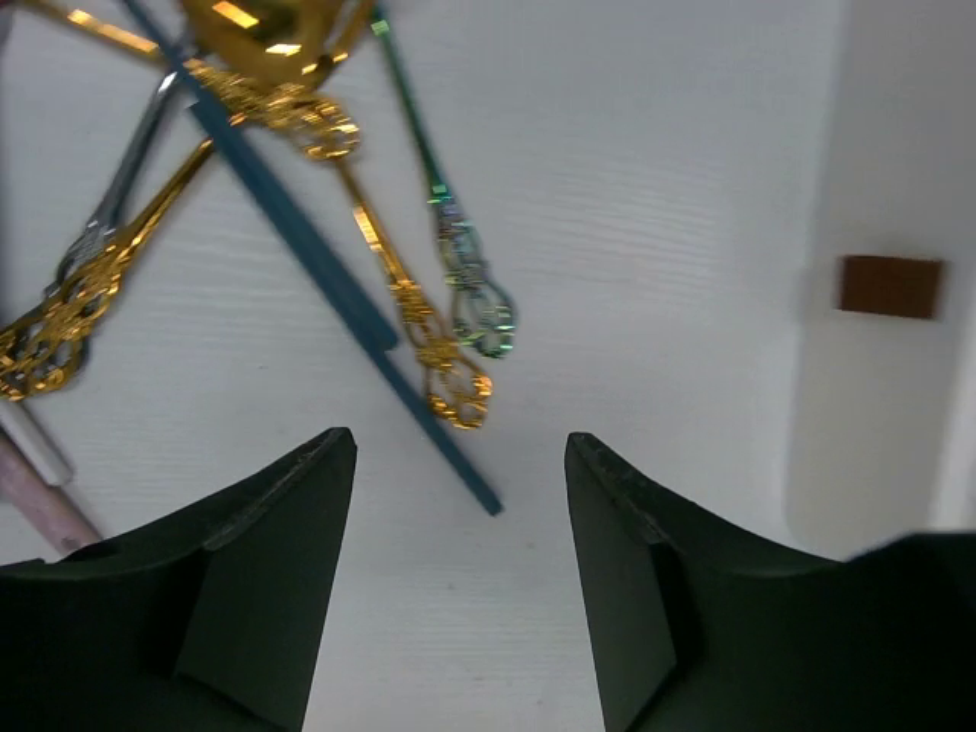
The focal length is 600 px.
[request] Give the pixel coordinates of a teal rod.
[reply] (343, 298)
